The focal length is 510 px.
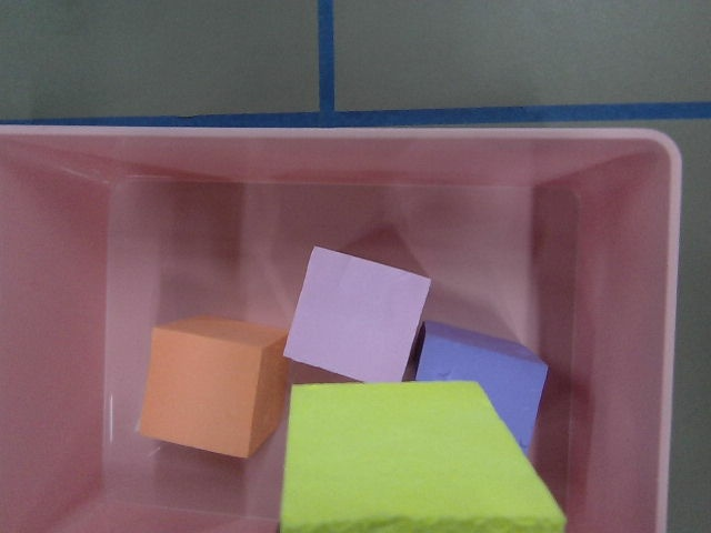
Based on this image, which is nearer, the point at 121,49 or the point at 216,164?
the point at 216,164

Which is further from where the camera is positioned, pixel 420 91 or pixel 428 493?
pixel 420 91

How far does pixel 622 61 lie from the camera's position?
30.4 cm

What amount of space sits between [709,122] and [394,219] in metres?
0.192

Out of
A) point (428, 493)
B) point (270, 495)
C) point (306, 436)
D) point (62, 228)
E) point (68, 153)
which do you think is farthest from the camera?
point (270, 495)

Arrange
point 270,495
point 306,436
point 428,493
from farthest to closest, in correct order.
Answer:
1. point 270,495
2. point 306,436
3. point 428,493

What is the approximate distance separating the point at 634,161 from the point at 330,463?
7.61 inches

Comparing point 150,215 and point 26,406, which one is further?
point 150,215

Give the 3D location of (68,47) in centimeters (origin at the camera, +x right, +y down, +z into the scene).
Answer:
(-19.8, -15.0, 35.1)

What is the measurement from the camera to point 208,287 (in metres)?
0.339

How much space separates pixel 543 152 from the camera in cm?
23.8

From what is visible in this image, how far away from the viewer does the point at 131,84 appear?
0.346 metres

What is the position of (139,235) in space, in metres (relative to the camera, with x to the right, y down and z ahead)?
(-0.146, -0.019, 0.346)

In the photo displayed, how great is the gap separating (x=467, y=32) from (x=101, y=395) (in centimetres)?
33.9

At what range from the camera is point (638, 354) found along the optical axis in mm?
230

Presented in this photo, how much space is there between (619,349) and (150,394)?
0.805ft

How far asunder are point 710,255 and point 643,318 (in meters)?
0.111

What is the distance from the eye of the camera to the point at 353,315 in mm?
266

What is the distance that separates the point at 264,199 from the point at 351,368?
0.130 m

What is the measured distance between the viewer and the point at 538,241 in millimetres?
310

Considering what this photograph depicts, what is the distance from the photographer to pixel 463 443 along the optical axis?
0.424 ft

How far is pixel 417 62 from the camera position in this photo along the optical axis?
32.1 centimetres

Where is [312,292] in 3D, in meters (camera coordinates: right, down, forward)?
(-0.022, 0.015, 0.268)
